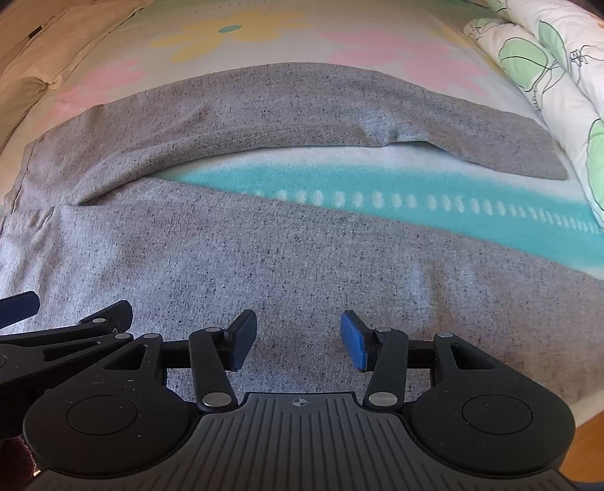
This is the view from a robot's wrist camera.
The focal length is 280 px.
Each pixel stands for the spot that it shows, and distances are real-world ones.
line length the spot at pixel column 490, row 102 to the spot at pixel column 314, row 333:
41.2 cm
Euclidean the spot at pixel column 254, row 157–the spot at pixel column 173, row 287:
14.1 cm
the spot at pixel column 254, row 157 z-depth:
25.8 cm
